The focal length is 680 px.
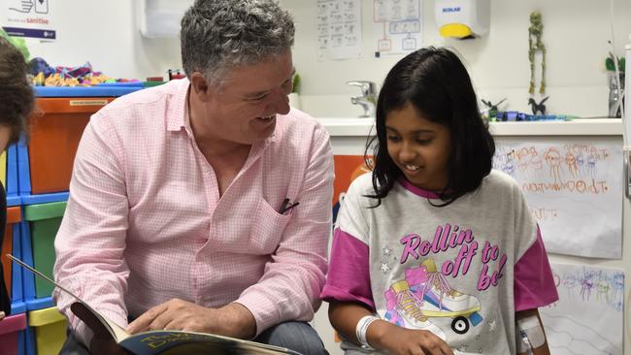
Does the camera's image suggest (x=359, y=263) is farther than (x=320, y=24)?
No

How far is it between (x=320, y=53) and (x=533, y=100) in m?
0.82

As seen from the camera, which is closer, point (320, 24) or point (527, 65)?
point (527, 65)

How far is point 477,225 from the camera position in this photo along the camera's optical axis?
3.91 ft

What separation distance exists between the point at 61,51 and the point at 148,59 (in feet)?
1.30

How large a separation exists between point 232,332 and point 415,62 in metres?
0.55

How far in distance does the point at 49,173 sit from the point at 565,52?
5.00 ft

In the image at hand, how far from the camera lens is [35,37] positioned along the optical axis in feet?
7.14

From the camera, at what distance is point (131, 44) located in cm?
253

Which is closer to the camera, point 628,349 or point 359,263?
point 359,263

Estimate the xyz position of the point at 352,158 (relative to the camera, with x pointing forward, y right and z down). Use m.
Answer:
(2.07, 0.11, -0.06)

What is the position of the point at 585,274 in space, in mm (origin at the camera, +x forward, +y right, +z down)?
(1796, 710, 254)

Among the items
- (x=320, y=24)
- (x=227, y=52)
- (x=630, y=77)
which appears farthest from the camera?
(x=320, y=24)

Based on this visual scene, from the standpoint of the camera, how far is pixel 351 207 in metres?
1.24

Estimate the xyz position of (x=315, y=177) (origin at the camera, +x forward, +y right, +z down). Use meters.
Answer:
(1.33, 0.00, 0.00)

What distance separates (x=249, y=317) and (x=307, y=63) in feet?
5.23

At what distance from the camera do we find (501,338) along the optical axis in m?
1.16

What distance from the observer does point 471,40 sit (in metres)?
2.22

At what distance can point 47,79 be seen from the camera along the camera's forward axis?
5.90 feet

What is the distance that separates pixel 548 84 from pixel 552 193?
0.43 m

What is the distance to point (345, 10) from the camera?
8.09 ft

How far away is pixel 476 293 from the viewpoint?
1.16 metres

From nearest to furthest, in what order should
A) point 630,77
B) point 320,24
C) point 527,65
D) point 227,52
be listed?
point 227,52 < point 630,77 < point 527,65 < point 320,24
